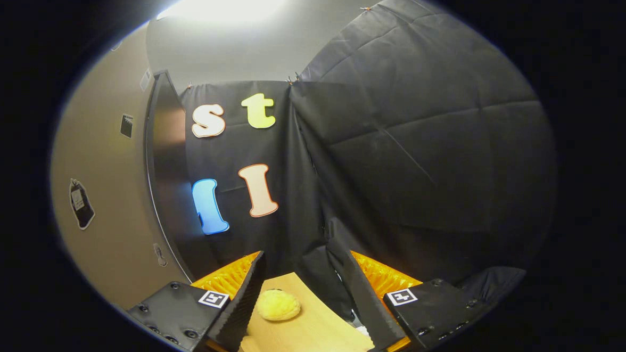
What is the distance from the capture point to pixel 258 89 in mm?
881

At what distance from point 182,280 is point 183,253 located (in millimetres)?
74

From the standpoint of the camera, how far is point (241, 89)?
2.678 feet

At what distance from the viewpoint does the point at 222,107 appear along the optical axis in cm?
74.1

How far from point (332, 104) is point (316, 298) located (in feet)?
3.126

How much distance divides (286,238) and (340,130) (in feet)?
2.299

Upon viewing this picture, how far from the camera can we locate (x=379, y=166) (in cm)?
53.0

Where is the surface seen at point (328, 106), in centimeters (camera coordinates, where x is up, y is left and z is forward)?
(34.5, -7.2, 68.6)

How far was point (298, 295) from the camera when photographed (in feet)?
1.927

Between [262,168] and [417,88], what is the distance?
0.786m

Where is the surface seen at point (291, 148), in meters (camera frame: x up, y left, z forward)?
(0.172, 0.119, 0.936)

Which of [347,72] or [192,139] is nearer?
[347,72]

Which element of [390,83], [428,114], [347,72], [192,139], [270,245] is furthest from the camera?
[270,245]

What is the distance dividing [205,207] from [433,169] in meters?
0.859

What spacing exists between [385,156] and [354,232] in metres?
0.446

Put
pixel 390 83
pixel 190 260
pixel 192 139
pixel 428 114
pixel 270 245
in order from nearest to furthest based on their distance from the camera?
pixel 190 260, pixel 428 114, pixel 390 83, pixel 192 139, pixel 270 245

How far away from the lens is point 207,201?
2.127 ft

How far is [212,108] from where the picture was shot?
703 mm

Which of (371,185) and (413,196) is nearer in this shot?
(413,196)

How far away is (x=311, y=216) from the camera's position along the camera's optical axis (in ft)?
2.949

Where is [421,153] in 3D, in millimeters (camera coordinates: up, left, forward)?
(71, -294, 391)

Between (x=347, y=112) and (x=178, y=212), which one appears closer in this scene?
(x=178, y=212)

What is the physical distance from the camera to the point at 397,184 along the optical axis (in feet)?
1.576
